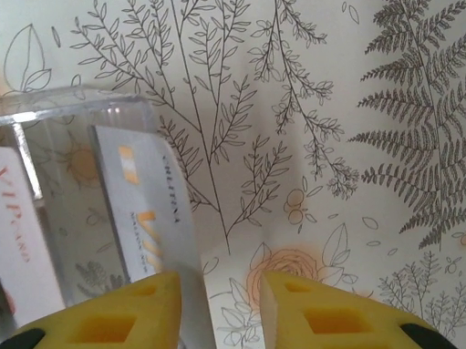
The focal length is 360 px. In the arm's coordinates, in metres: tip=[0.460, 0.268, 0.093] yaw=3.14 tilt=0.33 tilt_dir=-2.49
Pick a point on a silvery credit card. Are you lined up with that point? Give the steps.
Silvery credit card: pixel (141, 207)
Where the gripper would land: (175, 193)
Error right in the image: about -0.018 m
Error up in the image: about 0.019 m (as if seen from straight overhead; perspective puts the point's pixel below the landing spot)
Image right, in the arm's axes = (cos(yaw), sin(yaw)) = (cos(3.14), sin(3.14)) = (-1.000, 0.002)
Image up, in the arm's axes = (-sin(yaw), cos(yaw)) = (-0.002, -1.000)
Move = error right * image right + error up * image up = -0.018 * (-1.000, 0.002) + 0.019 * (-0.002, -1.000) = (0.018, -0.019) m
Target = tip + move = (0.460, 0.268) + (0.018, -0.019) = (0.478, 0.249) m
Length of the move = sqrt(0.018^2 + (-0.019)^2) = 0.026 m
Lined up (within 0.02 m)? 0.026 >= 0.02, so no
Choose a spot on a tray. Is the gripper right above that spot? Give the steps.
Tray: pixel (32, 111)
Where the gripper would land: (175, 193)
Error right in the image: about -0.048 m
Error up in the image: about 0.044 m
Image right, in the arm's axes = (cos(yaw), sin(yaw)) = (cos(3.14), sin(3.14)) = (-1.000, 0.002)
Image up, in the arm's axes = (-sin(yaw), cos(yaw)) = (-0.002, -1.000)
Move = error right * image right + error up * image up = -0.048 * (-1.000, 0.002) + 0.044 * (-0.002, -1.000) = (0.048, -0.044) m
Target = tip + move = (0.460, 0.268) + (0.048, -0.044) = (0.508, 0.224) m
Length of the move = sqrt(0.048^2 + (-0.044)^2) = 0.065 m
Lined up (within 0.02 m)? 0.065 >= 0.02, so no
